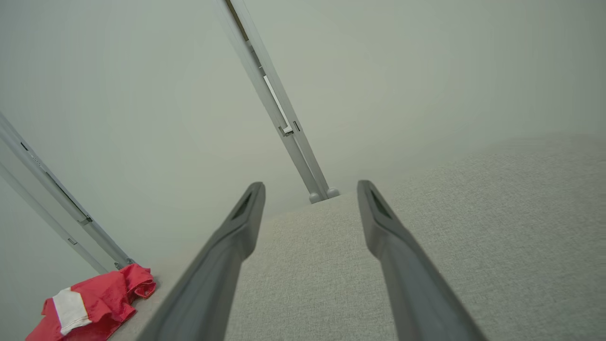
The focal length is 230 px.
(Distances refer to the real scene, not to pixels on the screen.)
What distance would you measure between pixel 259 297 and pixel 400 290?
12.25 inches

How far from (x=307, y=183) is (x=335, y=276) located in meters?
0.522

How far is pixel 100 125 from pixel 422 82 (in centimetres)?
107.3

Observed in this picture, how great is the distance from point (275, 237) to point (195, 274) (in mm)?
399

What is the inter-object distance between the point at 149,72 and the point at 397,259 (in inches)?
34.98

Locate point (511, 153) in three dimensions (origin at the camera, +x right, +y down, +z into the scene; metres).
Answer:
(0.349, -0.026, 0.381)

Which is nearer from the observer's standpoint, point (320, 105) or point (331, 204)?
point (331, 204)

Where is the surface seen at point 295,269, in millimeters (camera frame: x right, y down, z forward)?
(-11, 149, 346)

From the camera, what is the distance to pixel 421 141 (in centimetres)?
70.0

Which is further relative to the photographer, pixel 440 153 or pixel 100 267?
pixel 100 267

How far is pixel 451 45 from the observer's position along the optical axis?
58.9 cm

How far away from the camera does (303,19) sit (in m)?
0.608

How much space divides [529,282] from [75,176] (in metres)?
1.361

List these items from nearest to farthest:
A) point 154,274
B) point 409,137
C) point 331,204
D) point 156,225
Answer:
1. point 331,204
2. point 154,274
3. point 409,137
4. point 156,225

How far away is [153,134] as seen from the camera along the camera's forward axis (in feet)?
2.653

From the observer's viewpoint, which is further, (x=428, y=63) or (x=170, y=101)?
(x=170, y=101)

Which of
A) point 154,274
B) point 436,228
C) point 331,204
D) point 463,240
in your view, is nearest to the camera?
point 463,240

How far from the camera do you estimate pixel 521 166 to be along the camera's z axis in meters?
0.342

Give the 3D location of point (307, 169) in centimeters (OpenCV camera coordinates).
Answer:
(1.6, 0.1, 79.6)

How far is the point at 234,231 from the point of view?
8.2 cm

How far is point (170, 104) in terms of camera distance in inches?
29.74

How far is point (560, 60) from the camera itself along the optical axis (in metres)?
0.568

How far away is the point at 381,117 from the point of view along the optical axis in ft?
2.246
